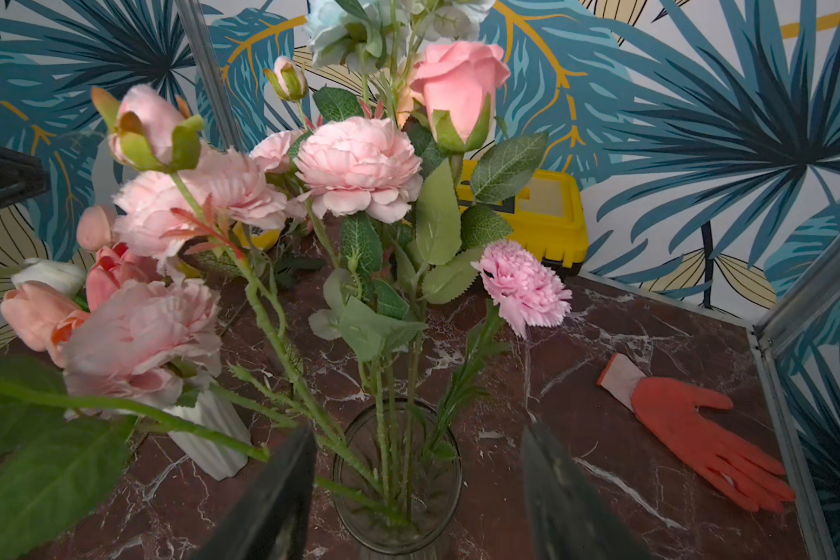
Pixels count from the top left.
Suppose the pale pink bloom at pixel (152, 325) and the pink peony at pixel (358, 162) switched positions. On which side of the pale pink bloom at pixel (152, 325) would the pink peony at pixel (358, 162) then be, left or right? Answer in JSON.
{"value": "left"}
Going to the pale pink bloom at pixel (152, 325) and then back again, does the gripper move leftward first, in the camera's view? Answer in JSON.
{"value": "yes"}
